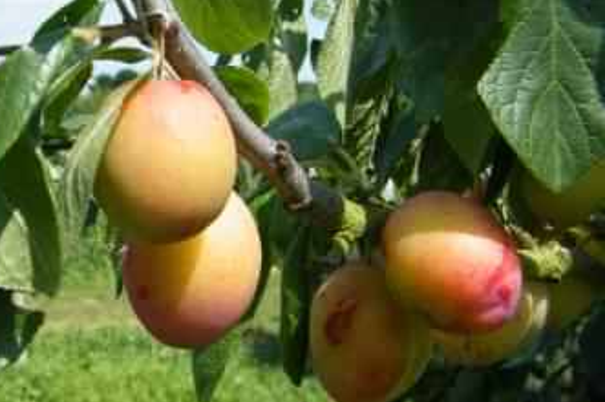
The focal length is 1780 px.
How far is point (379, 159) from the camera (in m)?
0.748
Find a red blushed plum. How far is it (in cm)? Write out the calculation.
Pixel: (167, 163)
Endpoints: (145, 240), (191, 83)
Size in the image = sqrt((191 - 145)^2 + (240 - 83)^2) = 164 px
Real size ≈ 4.8 cm
Depth = focal length * real size / size in the image = 1780 * 4.8 / 164 = 52.1 cm
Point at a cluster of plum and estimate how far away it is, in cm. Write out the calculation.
Pixel: (180, 214)
Endpoints: (158, 81), (201, 346)
Size in the image = sqrt((201 - 158)^2 + (346 - 81)^2) = 268 px
Real size ≈ 8.0 cm
Depth = focal length * real size / size in the image = 1780 * 8.0 / 268 = 53.1 cm
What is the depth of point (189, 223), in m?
0.532
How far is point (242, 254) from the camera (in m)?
0.583
